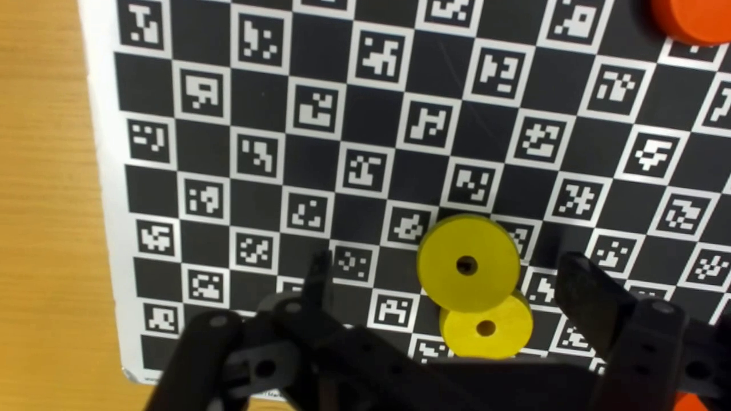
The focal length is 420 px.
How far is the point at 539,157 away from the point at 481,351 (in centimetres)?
8.1

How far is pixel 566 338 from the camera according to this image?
180 mm

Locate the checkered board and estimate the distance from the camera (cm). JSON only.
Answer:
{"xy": [314, 165], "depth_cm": 15.5}

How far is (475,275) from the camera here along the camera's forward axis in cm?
15.3

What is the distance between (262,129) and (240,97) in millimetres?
13

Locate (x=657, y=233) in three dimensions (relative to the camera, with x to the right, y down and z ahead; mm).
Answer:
(111, 10, 160)

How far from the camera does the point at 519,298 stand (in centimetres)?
16.3

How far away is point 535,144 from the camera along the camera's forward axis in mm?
149

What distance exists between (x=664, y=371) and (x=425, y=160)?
9.3cm

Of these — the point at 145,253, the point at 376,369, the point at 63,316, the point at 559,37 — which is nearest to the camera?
the point at 376,369

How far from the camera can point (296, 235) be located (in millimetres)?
167

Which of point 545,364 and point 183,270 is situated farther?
point 183,270

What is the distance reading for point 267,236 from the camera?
0.167 meters

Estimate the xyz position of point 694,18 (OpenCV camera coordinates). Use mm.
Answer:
(96, -56, 123)

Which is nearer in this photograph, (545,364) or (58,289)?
(545,364)

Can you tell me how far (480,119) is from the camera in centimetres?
14.6

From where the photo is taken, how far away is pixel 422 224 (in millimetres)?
163

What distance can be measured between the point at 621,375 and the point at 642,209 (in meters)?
0.097
